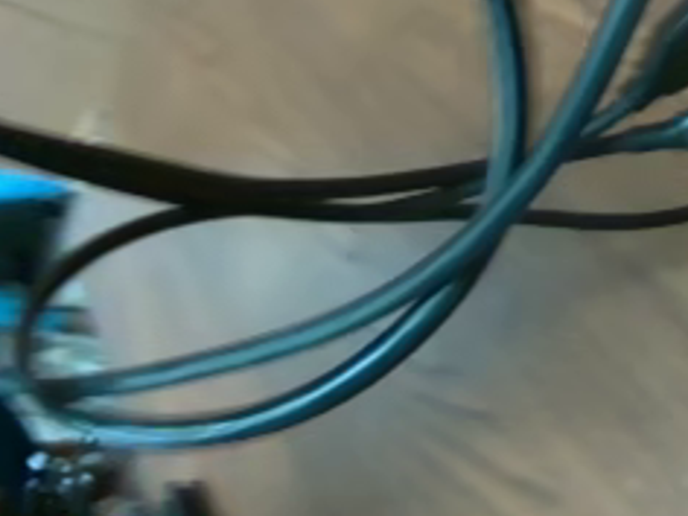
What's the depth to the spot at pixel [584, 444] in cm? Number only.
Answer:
33.9
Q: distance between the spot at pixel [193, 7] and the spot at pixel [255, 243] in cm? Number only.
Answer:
24.5
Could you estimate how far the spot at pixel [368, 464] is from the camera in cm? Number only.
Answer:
45.5
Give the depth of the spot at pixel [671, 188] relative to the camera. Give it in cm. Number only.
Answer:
31.9
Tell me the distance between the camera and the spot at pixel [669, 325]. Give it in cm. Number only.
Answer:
31.2
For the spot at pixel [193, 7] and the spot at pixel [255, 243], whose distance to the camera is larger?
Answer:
spot at pixel [193, 7]
